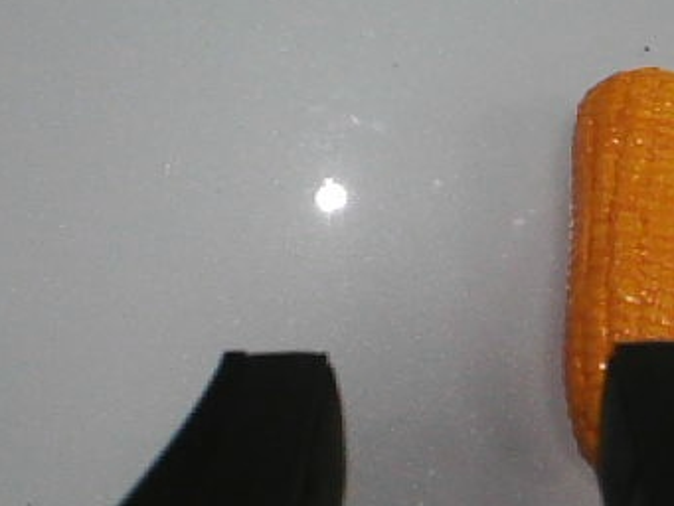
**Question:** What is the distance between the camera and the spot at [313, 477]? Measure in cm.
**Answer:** 9.8

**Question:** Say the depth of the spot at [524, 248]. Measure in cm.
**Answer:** 33.6

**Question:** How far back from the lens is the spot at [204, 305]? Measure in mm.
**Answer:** 353

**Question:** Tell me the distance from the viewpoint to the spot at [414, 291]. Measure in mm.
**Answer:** 338

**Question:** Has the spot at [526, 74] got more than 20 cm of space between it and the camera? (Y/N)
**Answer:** Y

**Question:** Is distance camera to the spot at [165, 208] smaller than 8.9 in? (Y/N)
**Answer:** N

